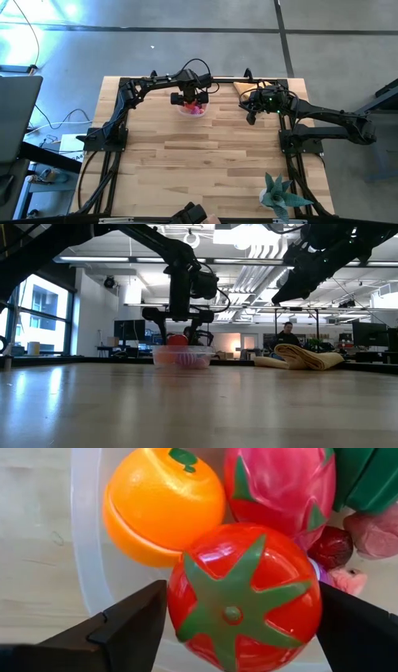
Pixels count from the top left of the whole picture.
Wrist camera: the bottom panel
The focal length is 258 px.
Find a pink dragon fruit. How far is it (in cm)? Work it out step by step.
Location: (281, 470)
Edge pixels: (224, 476), (335, 476)
Size in pixels = 335 - 224 = 111 px
Physical size ≈ 4.3 cm
Depth = focal length · physical size / size in pixels = 258 · 4.3 / 111 = 10.0 cm
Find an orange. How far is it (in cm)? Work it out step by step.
Location: (163, 499)
Edge pixels: (114, 542), (205, 463)
Size in pixels = √((205 - 114)² + (542 - 463)²) = 121 px
Physical size ≈ 5.1 cm
Depth = focal length · physical size / size in pixels = 258 · 5.1 / 121 = 10.9 cm
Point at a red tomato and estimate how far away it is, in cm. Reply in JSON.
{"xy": [241, 598], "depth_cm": 7.7}
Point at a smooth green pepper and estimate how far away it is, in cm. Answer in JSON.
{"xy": [392, 451], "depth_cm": 9.7}
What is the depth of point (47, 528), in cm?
15.7
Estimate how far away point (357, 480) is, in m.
0.11
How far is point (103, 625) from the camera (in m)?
0.06
